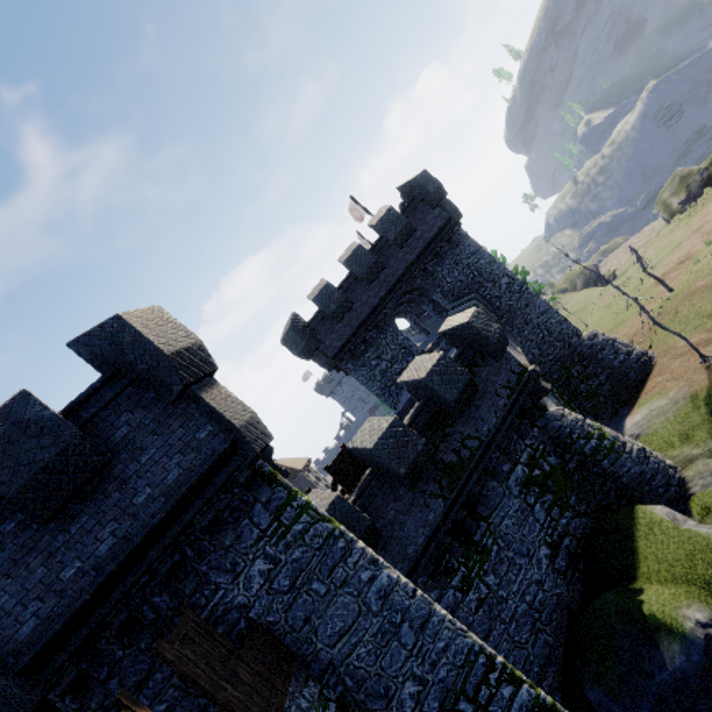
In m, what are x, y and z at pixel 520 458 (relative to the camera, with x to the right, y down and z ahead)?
(5.92, 3.65, 18.32)

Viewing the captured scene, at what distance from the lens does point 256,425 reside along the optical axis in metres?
10.7

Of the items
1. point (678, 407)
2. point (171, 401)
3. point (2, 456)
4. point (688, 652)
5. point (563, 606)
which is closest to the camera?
point (2, 456)

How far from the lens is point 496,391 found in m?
18.5

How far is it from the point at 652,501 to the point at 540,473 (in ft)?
13.3

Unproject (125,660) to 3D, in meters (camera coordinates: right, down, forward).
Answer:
(-3.77, 5.03, 8.84)

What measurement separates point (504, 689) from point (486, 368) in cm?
1064

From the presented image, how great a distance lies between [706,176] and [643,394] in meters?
49.5

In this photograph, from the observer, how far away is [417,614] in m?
10.4

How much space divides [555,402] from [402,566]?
11018 millimetres

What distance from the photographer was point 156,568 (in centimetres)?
916

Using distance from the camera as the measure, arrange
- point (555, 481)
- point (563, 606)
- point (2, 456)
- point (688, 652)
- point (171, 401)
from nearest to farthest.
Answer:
1. point (2, 456)
2. point (171, 401)
3. point (688, 652)
4. point (563, 606)
5. point (555, 481)

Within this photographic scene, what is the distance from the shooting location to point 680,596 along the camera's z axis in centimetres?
1388

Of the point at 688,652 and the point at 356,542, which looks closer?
the point at 356,542

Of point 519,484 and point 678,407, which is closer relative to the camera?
point 519,484

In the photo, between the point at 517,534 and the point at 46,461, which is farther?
the point at 517,534

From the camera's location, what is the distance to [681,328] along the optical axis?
26.0 m

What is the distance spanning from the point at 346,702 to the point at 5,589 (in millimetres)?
5979

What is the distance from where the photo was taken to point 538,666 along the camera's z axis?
1577 centimetres

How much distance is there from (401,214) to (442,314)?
10.4 meters

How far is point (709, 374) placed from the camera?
827 inches

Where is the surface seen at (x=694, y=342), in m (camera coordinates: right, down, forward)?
(16.09, -0.66, 23.96)

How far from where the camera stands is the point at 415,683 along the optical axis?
9.88m
